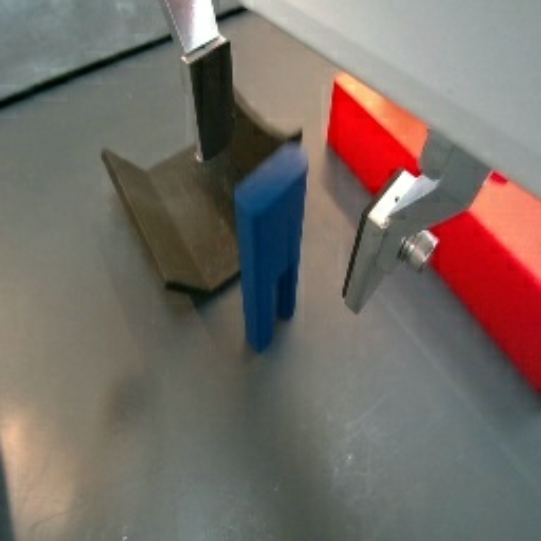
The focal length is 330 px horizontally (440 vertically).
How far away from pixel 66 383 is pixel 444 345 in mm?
250

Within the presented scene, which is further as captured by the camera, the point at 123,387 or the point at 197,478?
the point at 123,387

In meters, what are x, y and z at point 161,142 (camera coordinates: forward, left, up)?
(0.321, 0.100, 0.094)

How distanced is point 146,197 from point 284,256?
13.6 centimetres

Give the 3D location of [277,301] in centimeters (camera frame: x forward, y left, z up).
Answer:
(22.1, -0.9, -1.5)

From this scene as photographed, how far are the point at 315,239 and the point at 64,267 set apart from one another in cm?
19.7

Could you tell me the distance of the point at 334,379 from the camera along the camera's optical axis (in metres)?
0.210

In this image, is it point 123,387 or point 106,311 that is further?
point 106,311

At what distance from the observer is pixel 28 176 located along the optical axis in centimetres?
30.3

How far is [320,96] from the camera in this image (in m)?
0.354

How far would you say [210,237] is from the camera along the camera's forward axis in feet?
0.840

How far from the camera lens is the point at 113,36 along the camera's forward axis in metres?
0.387

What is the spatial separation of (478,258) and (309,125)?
0.600 feet

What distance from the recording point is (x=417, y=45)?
6.2cm

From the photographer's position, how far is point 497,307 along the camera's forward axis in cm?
20.9

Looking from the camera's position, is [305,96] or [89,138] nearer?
[89,138]

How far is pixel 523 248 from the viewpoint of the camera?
19.1 cm

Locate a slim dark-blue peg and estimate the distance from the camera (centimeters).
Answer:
[269,250], 16.0 centimeters
